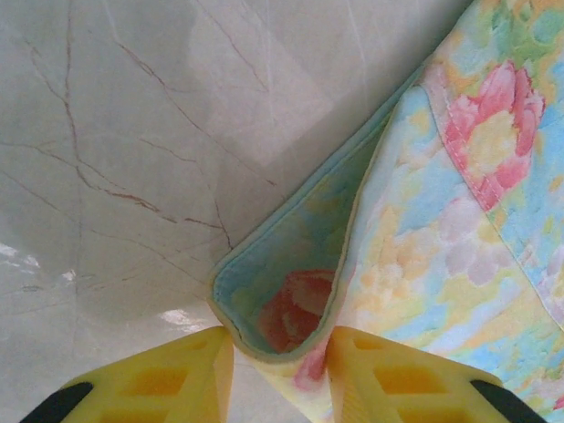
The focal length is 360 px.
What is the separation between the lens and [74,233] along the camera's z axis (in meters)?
0.078

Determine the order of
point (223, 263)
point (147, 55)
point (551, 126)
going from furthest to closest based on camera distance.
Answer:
1. point (551, 126)
2. point (223, 263)
3. point (147, 55)

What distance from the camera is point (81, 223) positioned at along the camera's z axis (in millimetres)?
78

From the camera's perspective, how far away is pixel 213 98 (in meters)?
0.079

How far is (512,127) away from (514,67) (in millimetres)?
18

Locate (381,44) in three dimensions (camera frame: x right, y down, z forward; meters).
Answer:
(0.025, -0.042, 0.089)

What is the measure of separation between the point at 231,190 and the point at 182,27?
3.7 centimetres

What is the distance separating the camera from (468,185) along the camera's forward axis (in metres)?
0.114

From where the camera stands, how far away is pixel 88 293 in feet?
0.279

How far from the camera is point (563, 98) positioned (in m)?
0.117

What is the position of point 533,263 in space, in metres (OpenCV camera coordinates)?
(0.101, 0.021, 0.144)

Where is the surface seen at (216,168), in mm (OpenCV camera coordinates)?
(-16, -10, 85)

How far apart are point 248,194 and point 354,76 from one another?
0.131 feet

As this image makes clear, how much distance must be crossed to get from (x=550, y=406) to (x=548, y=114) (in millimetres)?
184

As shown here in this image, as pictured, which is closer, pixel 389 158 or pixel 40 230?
pixel 40 230

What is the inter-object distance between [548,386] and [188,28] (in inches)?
9.47

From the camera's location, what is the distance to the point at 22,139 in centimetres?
6.8

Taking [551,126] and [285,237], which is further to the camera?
[551,126]

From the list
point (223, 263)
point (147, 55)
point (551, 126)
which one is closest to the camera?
point (147, 55)

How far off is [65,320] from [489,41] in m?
0.130

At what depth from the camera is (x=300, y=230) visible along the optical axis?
0.324ft

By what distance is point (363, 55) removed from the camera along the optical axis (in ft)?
0.290
